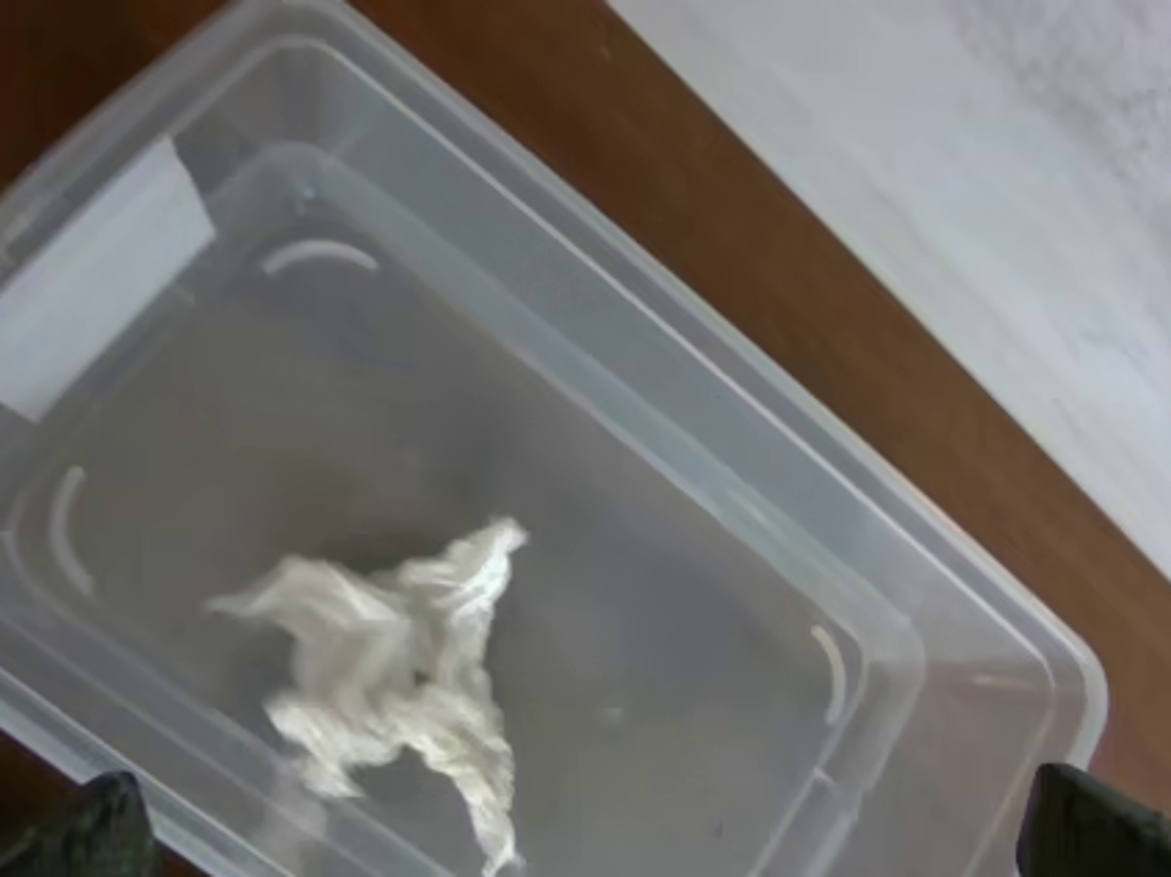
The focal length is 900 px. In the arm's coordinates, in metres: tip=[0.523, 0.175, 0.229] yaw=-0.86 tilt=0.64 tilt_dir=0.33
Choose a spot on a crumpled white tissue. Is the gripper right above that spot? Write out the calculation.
Crumpled white tissue: at (400, 679)
Going straight down, the gripper lands at: (423, 686)
Error right in the image ≈ -0.008 m
Error up in the image ≈ 0.003 m
Image right, in the arm's axes = (cos(yaw), sin(yaw)) = (cos(-0.86), sin(-0.86)) = (0.652, -0.758)
Image up, in the arm's axes = (-sin(yaw), cos(yaw)) = (0.758, 0.652)
Move = error right × image right + error up × image up = -0.008 × (0.652, -0.758) + 0.003 × (0.758, 0.652) = (-0.003, 0.008) m
Goal = tip + move = (0.523, 0.175) + (-0.003, 0.008) = (0.520, 0.183) m
Distance to move = √((-0.003)² + 0.008²) = 0.009 m
Lined up (within 0.02 m)? 0.009 < 0.02, so yes
